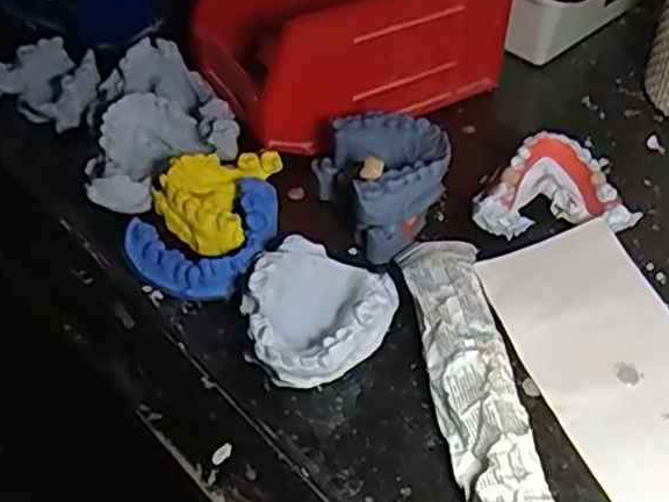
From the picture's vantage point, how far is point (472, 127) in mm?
458

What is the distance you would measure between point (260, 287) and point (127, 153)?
12.7 centimetres

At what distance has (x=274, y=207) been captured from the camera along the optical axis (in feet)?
1.28

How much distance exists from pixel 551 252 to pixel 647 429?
98mm

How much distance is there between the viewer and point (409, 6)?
1.334 feet

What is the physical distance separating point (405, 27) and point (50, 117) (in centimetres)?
20.3

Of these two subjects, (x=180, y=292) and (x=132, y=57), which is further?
(x=132, y=57)

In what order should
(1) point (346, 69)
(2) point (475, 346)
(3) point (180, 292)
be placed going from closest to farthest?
1. (2) point (475, 346)
2. (3) point (180, 292)
3. (1) point (346, 69)

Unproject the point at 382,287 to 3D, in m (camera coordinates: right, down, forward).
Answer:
(0.022, 0.017, 0.345)

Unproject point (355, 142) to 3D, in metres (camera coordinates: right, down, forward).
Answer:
(0.011, -0.057, 0.395)

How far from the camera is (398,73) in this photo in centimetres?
43.5

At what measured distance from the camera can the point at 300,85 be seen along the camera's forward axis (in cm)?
40.2

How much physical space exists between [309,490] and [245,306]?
0.08 meters

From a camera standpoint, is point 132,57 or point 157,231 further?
point 132,57

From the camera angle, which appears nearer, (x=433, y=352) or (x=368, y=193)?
(x=433, y=352)

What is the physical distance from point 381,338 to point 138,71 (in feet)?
0.74

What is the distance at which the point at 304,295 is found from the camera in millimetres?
346

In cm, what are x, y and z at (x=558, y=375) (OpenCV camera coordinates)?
(9.9, 5.5, 33.1)

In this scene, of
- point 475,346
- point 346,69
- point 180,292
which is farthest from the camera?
point 346,69

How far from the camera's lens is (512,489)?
0.920ft

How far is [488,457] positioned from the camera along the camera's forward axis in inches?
11.42

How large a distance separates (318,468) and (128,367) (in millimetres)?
98

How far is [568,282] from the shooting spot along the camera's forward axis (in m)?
0.36
